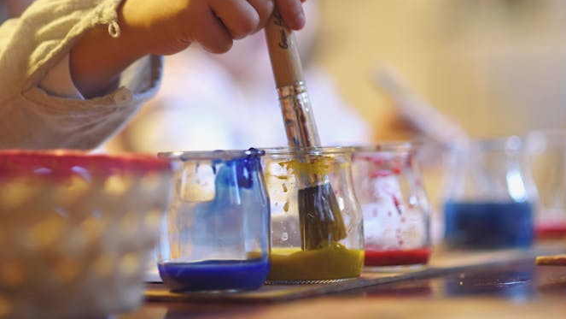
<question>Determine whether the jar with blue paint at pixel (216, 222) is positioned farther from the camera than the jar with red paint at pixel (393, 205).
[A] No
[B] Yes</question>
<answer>A</answer>
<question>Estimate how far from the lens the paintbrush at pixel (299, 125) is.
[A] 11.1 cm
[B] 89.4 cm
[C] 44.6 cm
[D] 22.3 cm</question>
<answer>B</answer>
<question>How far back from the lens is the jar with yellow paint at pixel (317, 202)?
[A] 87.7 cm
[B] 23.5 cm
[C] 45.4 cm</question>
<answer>A</answer>
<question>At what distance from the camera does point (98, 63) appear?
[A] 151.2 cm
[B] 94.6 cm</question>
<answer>B</answer>
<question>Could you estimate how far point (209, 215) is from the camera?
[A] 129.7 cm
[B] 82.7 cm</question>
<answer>B</answer>
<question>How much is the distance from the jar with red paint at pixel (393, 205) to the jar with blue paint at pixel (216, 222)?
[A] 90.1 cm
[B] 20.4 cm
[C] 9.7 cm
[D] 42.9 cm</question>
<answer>B</answer>
